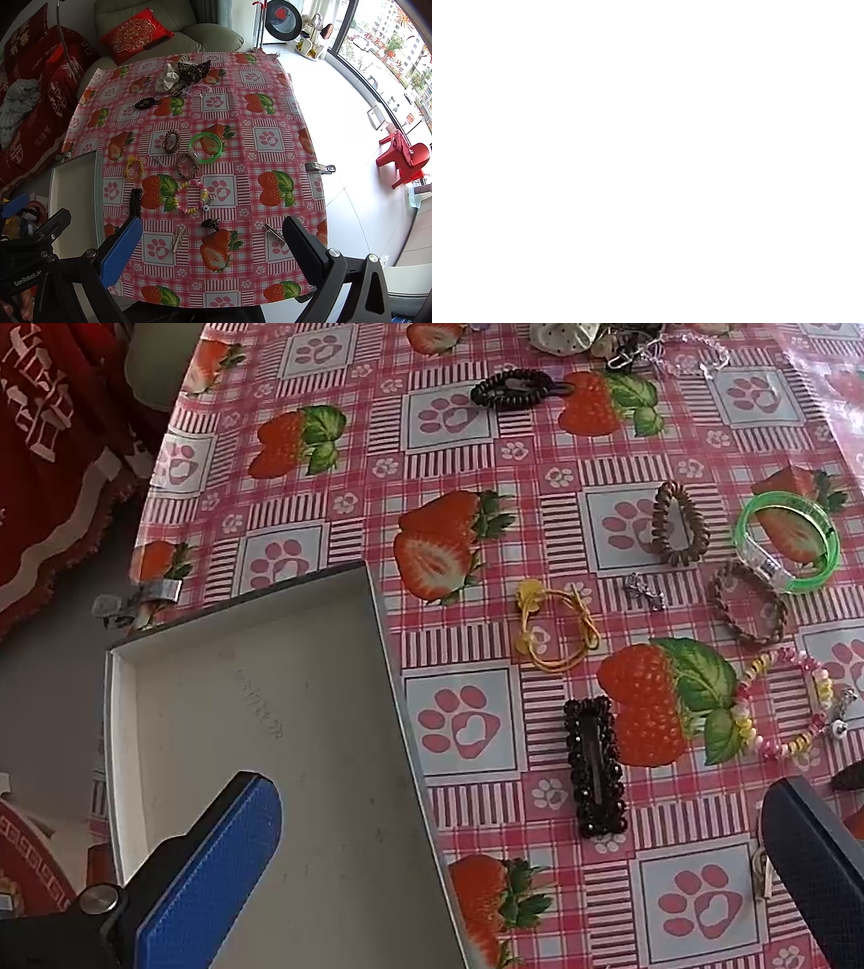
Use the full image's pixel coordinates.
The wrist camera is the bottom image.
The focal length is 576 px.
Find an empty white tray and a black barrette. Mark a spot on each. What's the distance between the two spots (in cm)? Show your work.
Empty white tray: pixel (328, 813), depth ~ 31.3 cm
Black barrette: pixel (592, 763), depth ~ 31.4 cm
Offset across the image ~ 15.8 cm
Depth offset = 31.4 - 31.3 = 0.1 cm
Total distance = sqrt(offset across the image**2 + depth offset**2) = sqrt(15.8**2 + 0.1**2) = 15.8 cm
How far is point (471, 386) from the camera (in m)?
0.451
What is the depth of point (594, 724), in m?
0.324
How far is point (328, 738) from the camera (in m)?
0.332
